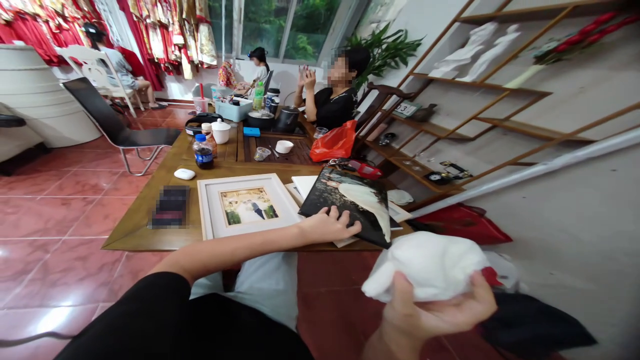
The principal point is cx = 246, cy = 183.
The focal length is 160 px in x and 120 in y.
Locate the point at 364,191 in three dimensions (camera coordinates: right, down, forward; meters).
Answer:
(0.347, 0.031, 0.472)

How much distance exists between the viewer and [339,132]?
2.326 ft

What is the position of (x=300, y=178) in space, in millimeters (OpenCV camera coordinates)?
(178, -22, 538)

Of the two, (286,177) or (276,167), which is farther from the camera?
(276,167)

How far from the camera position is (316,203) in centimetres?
41.0

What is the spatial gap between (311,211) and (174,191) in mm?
397

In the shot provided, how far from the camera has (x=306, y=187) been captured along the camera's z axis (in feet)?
1.667

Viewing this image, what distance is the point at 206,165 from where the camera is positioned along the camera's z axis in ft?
1.886

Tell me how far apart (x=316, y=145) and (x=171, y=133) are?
5.029 feet

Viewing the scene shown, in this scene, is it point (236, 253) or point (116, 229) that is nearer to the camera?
point (236, 253)

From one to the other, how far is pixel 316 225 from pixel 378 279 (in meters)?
0.122

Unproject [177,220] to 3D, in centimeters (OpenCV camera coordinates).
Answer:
(-18.1, 12.8, 41.5)

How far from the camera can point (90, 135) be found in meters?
1.878

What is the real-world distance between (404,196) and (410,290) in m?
1.847

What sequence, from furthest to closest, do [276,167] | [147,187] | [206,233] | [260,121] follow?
[260,121] → [276,167] → [147,187] → [206,233]

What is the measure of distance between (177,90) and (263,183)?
390.7 cm

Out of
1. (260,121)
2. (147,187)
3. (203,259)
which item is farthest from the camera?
(260,121)

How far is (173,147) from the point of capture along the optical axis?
0.685 meters

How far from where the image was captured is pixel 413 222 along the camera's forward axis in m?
1.368

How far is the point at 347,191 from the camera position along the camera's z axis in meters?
0.465

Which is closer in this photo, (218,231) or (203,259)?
(203,259)

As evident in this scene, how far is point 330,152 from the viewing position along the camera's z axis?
709 millimetres

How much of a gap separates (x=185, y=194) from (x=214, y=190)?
99mm
